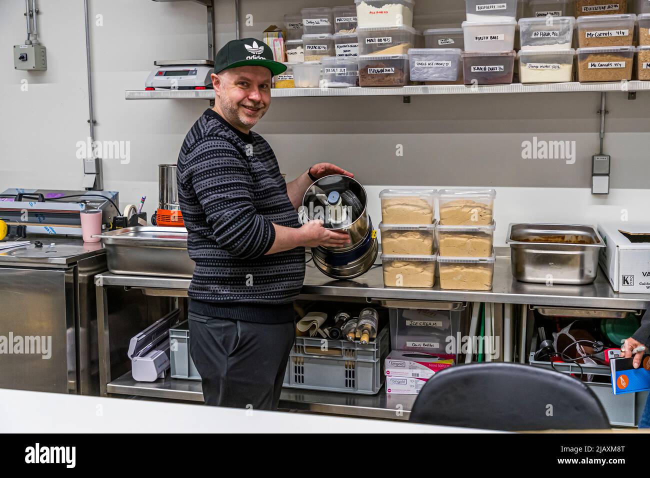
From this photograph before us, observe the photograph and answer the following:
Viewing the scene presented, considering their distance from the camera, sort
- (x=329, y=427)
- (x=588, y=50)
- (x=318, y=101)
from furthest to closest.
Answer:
1. (x=318, y=101)
2. (x=588, y=50)
3. (x=329, y=427)

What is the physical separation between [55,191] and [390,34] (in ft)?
6.52

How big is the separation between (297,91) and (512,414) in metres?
1.82

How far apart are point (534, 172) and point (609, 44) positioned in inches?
27.1

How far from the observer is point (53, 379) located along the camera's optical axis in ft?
9.11

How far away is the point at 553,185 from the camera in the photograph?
2926 millimetres

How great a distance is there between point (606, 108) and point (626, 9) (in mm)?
422

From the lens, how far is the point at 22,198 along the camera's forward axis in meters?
3.27

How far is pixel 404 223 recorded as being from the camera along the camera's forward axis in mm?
2441

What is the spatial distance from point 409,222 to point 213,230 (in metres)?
0.80

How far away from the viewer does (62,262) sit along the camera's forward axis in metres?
2.68

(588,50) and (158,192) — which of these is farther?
(158,192)

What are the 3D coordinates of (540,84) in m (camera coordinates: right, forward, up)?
(0.85, 2.48, 0.61)

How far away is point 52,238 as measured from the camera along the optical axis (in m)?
3.27

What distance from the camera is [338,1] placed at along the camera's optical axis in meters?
3.07

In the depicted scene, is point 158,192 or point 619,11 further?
point 158,192

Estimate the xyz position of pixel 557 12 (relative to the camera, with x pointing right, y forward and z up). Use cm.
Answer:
(97, 264, 95)

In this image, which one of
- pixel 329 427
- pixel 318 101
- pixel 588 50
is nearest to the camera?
pixel 329 427

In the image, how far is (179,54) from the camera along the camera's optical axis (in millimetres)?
3350

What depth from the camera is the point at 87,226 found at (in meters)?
3.06

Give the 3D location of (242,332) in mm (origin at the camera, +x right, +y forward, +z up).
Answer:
(-275, 2100, -310)

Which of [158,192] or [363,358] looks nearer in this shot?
[363,358]

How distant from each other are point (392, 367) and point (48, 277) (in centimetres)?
152
